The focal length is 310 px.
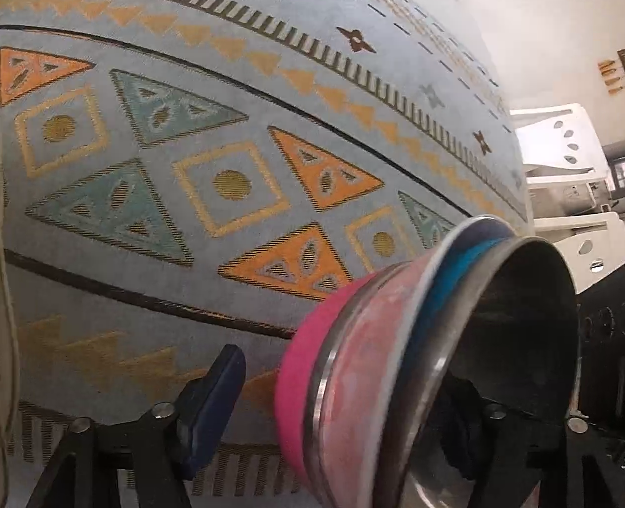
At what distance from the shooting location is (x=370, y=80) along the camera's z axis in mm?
219

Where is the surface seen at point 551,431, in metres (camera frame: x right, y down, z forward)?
(0.069, 0.051, 0.057)

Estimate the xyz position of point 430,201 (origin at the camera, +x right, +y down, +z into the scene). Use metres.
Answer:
(0.092, -0.042, 0.224)

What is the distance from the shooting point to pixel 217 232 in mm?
135

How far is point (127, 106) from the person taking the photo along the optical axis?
0.392 ft

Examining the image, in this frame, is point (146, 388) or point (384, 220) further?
point (384, 220)

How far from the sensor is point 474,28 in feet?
1.704

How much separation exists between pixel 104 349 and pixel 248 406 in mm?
69

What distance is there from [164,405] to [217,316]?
53 mm

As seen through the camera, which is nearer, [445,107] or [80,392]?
[80,392]

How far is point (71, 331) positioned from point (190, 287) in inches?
2.26

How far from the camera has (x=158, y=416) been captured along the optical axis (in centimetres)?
7.2

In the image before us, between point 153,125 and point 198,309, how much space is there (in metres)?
0.092

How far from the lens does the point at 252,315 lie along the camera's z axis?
0.136 metres

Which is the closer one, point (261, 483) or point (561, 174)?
point (261, 483)

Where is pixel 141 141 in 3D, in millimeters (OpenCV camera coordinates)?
(-81, -54, 122)

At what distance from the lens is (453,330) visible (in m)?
0.063

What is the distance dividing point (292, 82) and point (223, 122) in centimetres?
6.2

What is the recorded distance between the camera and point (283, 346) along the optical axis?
0.140 meters

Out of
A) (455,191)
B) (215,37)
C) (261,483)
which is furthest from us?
(455,191)

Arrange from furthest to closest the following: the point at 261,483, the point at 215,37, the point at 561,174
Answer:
the point at 561,174
the point at 215,37
the point at 261,483

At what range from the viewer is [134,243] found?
11.4cm

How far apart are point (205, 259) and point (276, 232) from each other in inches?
1.52
